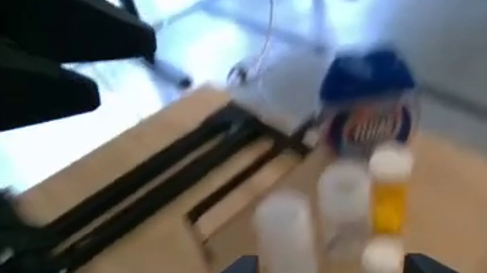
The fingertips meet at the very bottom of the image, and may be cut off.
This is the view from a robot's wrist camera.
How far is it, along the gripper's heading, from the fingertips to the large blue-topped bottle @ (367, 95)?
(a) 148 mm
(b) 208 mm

b

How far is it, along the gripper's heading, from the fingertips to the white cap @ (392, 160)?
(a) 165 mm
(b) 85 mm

a

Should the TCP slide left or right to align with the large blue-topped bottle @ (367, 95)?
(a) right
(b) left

a

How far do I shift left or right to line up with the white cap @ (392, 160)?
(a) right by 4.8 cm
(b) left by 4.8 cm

a

